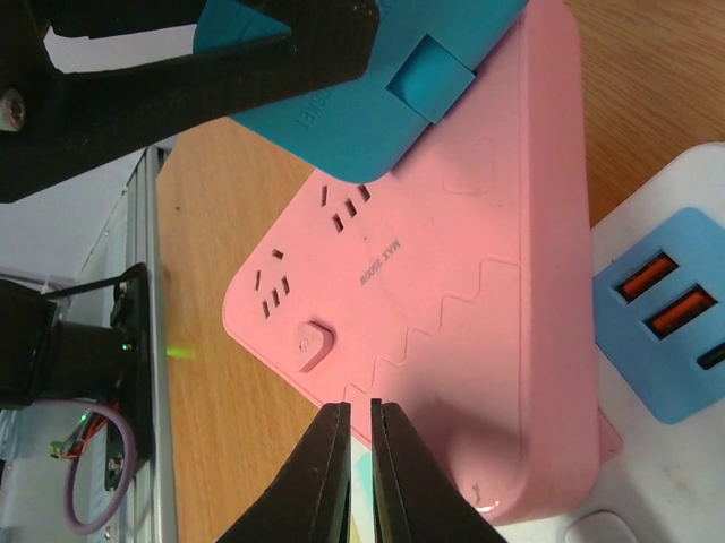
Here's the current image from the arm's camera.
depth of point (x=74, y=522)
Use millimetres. It's 325 millimetres away.
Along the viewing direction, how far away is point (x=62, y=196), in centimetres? Its depth is about 59.9 centimetres.
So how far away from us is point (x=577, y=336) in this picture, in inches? It's 3.6 inches away.
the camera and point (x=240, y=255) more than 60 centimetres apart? no
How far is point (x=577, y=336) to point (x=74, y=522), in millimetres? 388 millimetres or so.
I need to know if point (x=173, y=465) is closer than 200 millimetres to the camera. no
